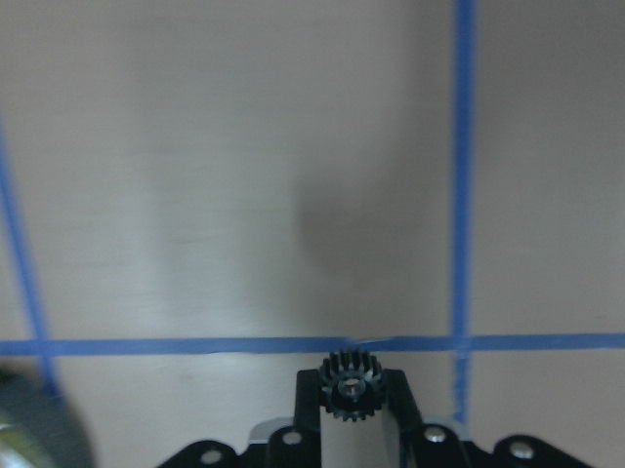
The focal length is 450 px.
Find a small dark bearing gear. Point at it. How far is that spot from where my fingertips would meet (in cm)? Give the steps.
Where the fingertips would meet: pixel (350, 398), depth ≈ 16.0 cm
Small dark bearing gear: pixel (353, 382), depth ≈ 14.7 cm
Ahead = object depth - fingertip depth = 14.7 - 16.0 = -1.3 cm
Right of the fingertips ≈ 0.0 cm
Down from the fingertips ≈ -1.0 cm
Straight-line distance = sqrt(ahead^2 + right^2 + down^2) = sqrt((-1.3)^2 + 0.0^2 + (-1.0)^2) = 1.6 cm
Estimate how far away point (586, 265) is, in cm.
25.4
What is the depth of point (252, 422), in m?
0.28
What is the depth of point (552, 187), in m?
0.24
